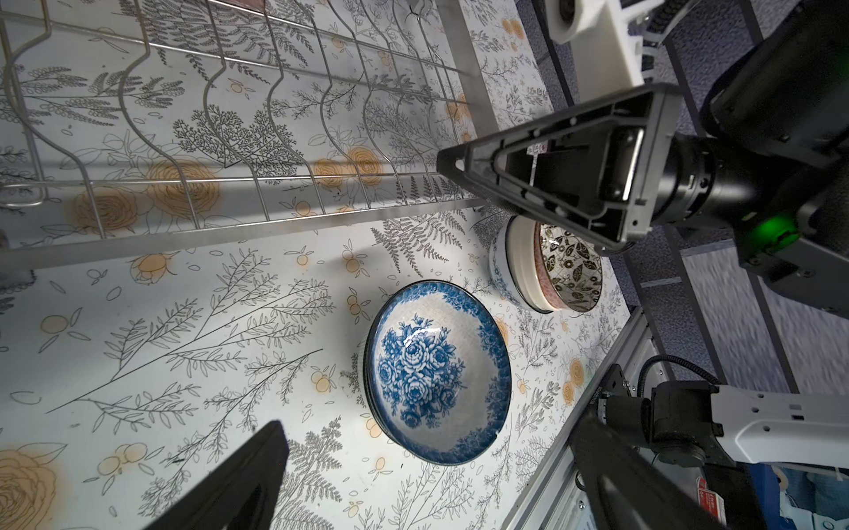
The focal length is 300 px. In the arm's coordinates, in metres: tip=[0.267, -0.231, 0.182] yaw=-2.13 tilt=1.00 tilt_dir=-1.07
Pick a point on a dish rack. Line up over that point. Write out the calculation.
Dish rack: pixel (311, 105)
Where the gripper would land: (293, 404)
Offset right in the picture ≈ -0.023 m, after correcting for the viewing angle (in raw pixels, the point is right of the landing spot)
Offset up in the picture ≈ 0.240 m
Picture right, in the arm's axes = (cos(yaw), sin(yaw)) = (cos(-2.13), sin(-2.13)) = (-0.531, -0.848)
Picture up, in the arm's axes = (-sin(yaw), cos(yaw)) = (0.848, -0.531)
Move = offset right · picture right + offset up · picture up = -0.023 · (-0.531, -0.848) + 0.240 · (0.848, -0.531) = (0.216, -0.108) m
Target = tip + move = (0.267, -0.231) + (0.216, -0.108) = (0.483, -0.339) m
Length of the move = √(0.216² + (-0.108)²) = 0.241 m
Lined up already (within 0.02 m)? 0.241 ≥ 0.02, so no
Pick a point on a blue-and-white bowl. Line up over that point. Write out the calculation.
Blue-and-white bowl: pixel (437, 361)
Where the gripper would land: (293, 404)
Offset right in the picture ≈ 0.107 m
Offset up in the picture ≈ 0.029 m
Picture right, in the arm's axes = (cos(yaw), sin(yaw)) = (cos(-2.13), sin(-2.13)) = (-0.531, -0.848)
Picture up, in the arm's axes = (-sin(yaw), cos(yaw)) = (0.848, -0.531)
Move = offset right · picture right + offset up · picture up = 0.107 · (-0.531, -0.848) + 0.029 · (0.848, -0.531) = (-0.032, -0.106) m
Target = tip + move = (0.267, -0.231) + (-0.032, -0.106) = (0.235, -0.337) m
Length of the move = √((-0.032)² + (-0.106)²) = 0.111 m
Lined up already (within 0.02 m)? 0.111 ≥ 0.02, so no
